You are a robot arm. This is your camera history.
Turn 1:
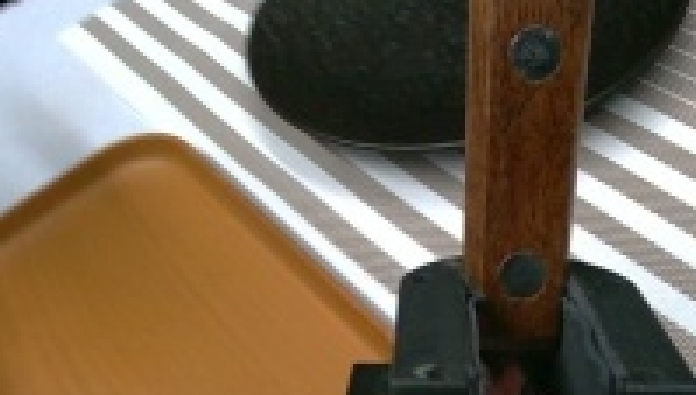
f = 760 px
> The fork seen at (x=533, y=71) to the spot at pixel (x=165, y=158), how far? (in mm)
305
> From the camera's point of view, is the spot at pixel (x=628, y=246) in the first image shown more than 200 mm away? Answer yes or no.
yes
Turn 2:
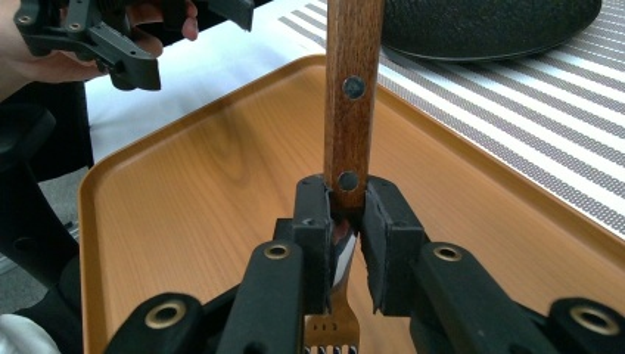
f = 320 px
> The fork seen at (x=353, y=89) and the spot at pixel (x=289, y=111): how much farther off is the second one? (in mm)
218
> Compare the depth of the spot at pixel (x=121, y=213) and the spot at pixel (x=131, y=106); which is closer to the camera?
spot at pixel (x=121, y=213)
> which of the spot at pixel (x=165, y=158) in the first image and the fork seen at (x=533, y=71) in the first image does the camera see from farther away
spot at pixel (x=165, y=158) in the first image
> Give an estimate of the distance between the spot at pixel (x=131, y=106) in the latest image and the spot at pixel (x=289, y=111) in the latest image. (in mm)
206
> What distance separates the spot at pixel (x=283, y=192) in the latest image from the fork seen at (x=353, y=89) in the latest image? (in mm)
164
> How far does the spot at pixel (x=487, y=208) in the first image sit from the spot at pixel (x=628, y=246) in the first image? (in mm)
204
